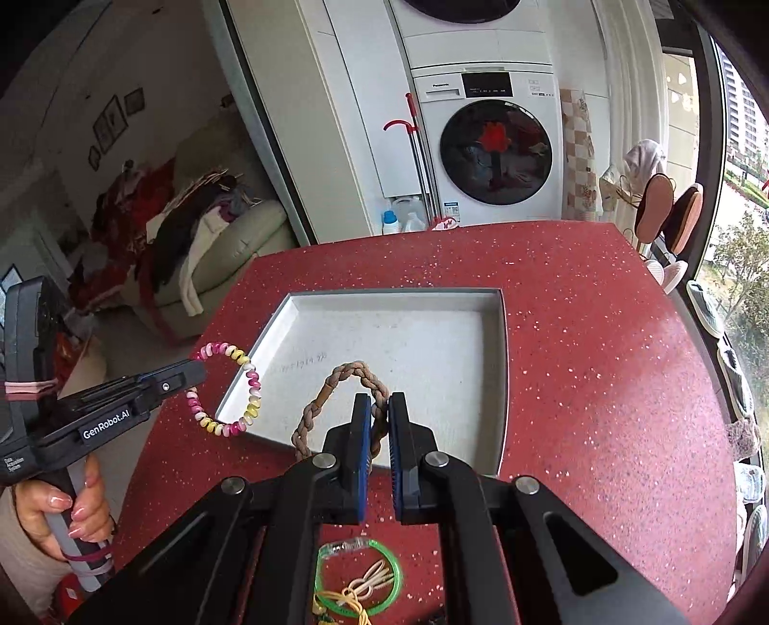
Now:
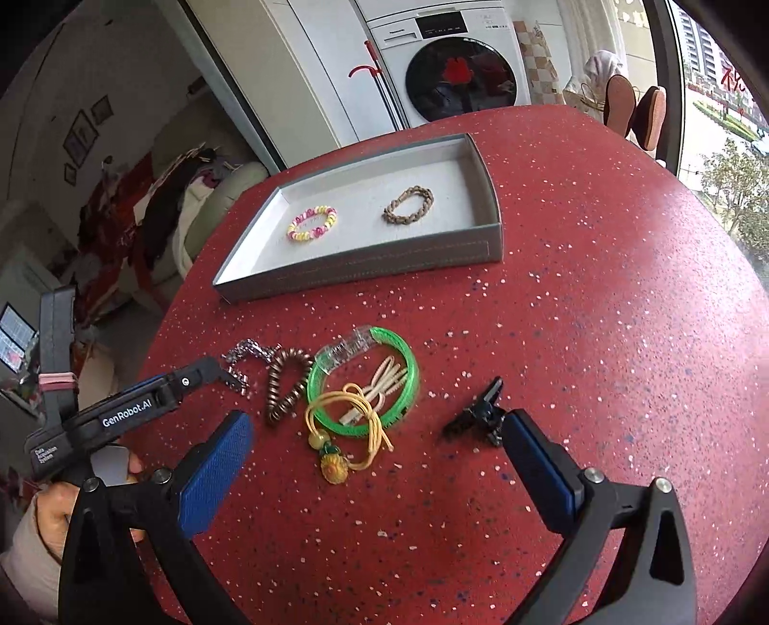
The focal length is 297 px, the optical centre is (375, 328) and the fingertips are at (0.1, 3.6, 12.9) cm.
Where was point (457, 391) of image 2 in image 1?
[429, 598]
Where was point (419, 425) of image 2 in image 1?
[395, 615]
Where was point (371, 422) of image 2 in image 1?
[360, 617]
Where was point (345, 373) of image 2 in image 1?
[342, 561]
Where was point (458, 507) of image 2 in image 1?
out of view
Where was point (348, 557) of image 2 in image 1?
out of view
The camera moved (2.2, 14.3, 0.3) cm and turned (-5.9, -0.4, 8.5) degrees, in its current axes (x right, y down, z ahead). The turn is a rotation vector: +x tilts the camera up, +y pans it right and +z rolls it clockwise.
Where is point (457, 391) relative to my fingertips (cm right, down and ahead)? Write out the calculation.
In image 1: (429, 598)
Lens distortion: too large to triangulate
Depth by eye ≈ 16.8 cm
Right of the camera ≈ 4.8 cm
Down from the camera ≈ 3.7 cm
From the fingertips = (right, down, depth) - fingertips = (4.8, 3.7, 16.8) - (0.1, 3.6, 12.9) = (4.7, 0.1, 3.9) cm
Between the fingers? no
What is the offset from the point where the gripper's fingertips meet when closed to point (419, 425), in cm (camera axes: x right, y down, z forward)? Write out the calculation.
In image 1: (395, 615)
Lens distortion: too large to triangulate
Depth by eye ≈ 16.4 cm
Right of the camera ≈ 2.5 cm
Down from the camera ≈ 5.6 cm
From the fingertips = (right, down, depth) - fingertips = (2.5, 5.6, 16.4) - (0.1, 3.6, 12.9) = (2.4, 2.0, 3.5) cm
Between the fingers? no
